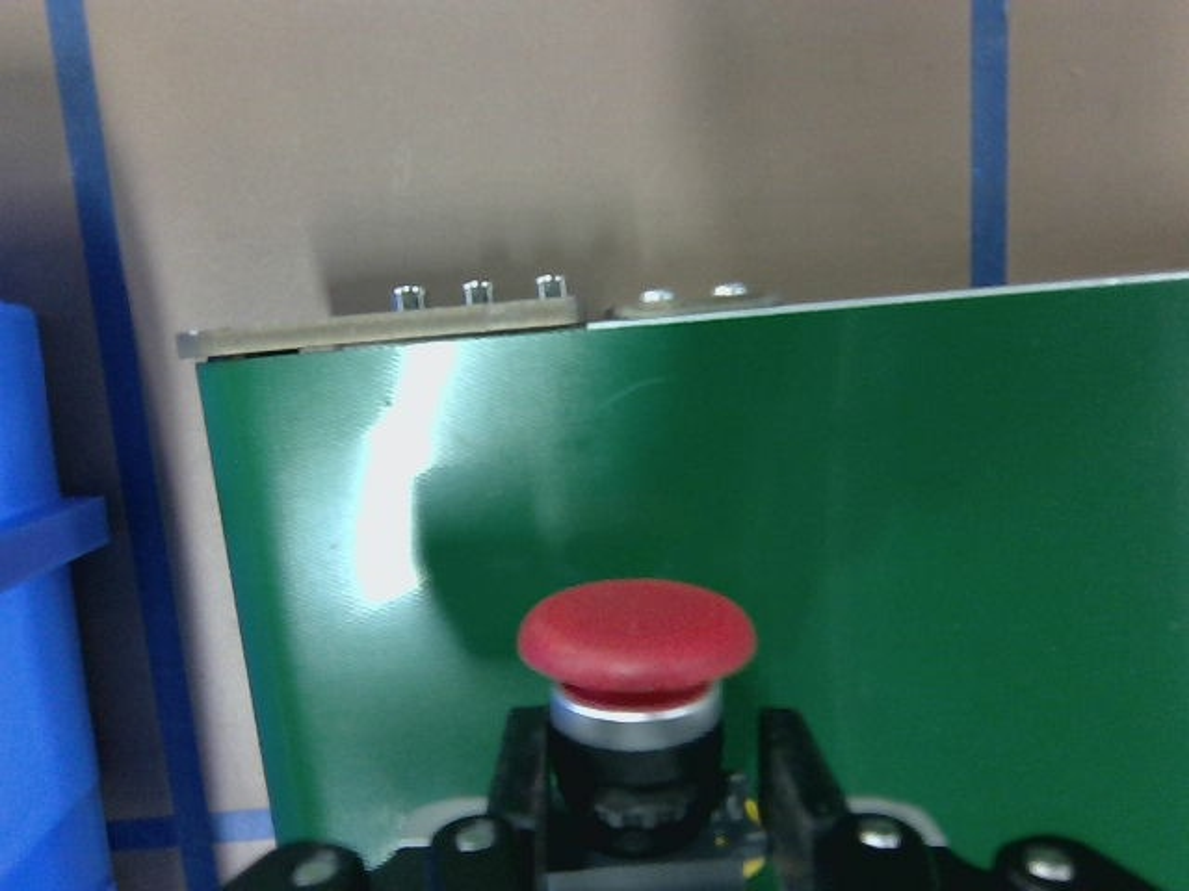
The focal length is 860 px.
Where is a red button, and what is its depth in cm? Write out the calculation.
Pixel: (641, 645)
Opposite edges: (519, 645), (755, 645)
Size in pixels = 755 − 519 = 236 px
Physical size ≈ 4.1 cm
Distance from the camera = focal length × physical size ÷ size in pixels = 860 × 4.1 ÷ 236 = 14.9 cm
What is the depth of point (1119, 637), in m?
0.182
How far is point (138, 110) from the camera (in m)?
0.223
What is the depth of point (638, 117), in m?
0.227
